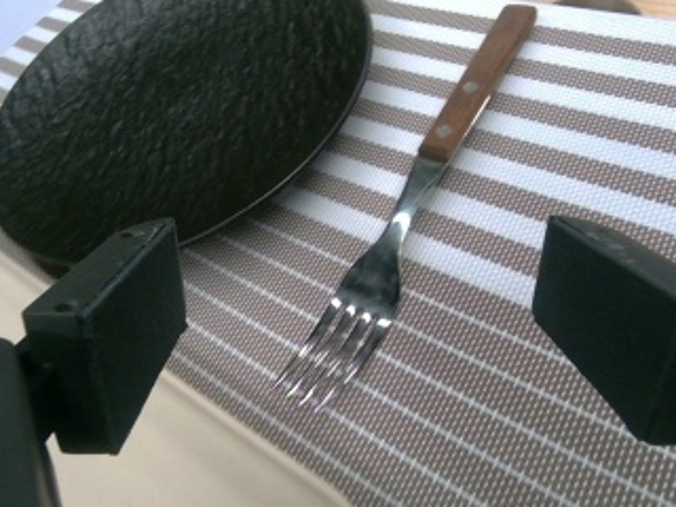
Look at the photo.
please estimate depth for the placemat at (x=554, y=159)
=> Approximately 182 mm
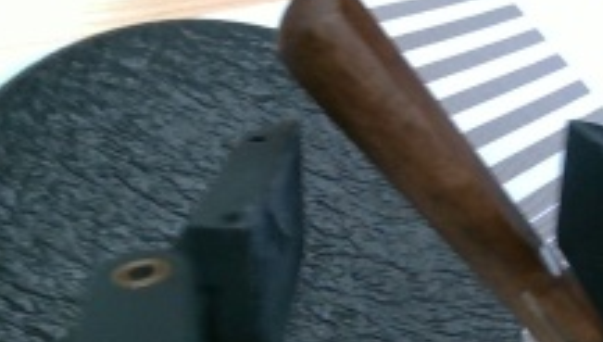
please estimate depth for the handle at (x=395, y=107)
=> Approximately 86 mm
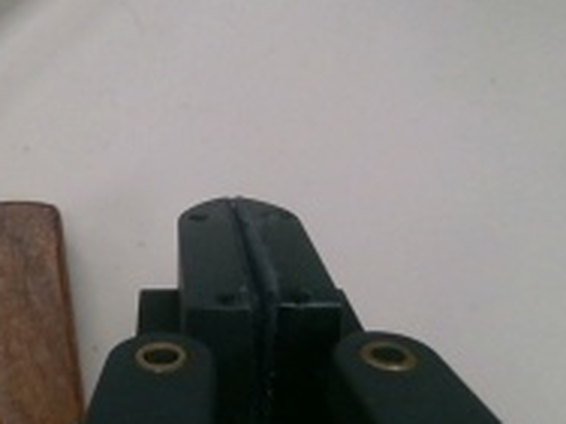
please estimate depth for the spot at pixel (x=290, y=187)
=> Approximately 149 mm
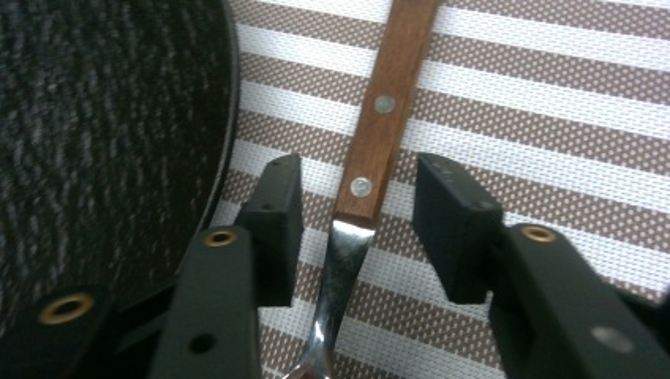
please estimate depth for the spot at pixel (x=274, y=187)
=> Approximately 82 mm
